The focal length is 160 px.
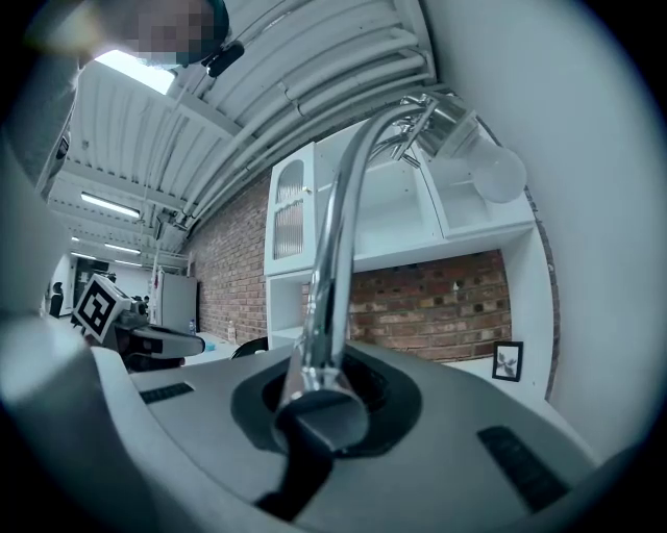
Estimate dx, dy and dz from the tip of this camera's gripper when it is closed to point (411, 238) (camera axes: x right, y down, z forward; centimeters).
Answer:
(33.5, -16.2, 52.6)

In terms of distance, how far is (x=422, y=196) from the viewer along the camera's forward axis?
18.60 inches

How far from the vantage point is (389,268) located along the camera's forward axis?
727 mm

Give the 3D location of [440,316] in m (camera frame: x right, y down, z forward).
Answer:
(0.454, 0.227, 0.585)

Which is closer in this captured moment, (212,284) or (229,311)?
(229,311)

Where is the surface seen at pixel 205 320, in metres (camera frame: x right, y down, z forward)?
(-1.697, 0.738, 1.675)

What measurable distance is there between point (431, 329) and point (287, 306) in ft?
2.202

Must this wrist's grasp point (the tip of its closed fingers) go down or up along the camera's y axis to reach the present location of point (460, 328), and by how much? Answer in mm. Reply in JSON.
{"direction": "down", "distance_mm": 219}

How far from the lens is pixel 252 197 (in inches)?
58.26

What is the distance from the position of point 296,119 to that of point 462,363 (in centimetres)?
181.9

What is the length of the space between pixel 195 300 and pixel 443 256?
2.773 meters

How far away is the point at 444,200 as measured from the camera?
1.912ft

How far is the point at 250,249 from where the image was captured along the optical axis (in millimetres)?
1316

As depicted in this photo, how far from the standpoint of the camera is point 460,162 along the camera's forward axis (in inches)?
16.81

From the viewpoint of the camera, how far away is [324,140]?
26.04 inches

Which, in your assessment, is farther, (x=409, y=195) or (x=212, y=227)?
(x=212, y=227)

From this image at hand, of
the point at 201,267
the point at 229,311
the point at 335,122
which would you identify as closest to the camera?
the point at 335,122

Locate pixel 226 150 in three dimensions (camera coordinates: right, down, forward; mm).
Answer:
(-1026, -1086, 1129)

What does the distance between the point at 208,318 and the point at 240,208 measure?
4.623 feet

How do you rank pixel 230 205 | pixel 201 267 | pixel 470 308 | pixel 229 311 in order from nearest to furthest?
pixel 470 308 < pixel 229 311 < pixel 230 205 < pixel 201 267

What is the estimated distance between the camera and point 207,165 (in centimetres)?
157.0

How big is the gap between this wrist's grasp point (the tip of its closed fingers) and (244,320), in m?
1.419

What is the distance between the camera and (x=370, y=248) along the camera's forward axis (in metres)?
0.718

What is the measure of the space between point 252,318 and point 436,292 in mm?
1276

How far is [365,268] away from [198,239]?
3069mm

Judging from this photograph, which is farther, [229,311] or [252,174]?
[252,174]

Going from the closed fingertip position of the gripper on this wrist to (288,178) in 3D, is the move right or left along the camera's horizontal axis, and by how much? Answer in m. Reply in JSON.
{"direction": "left", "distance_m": 0.229}
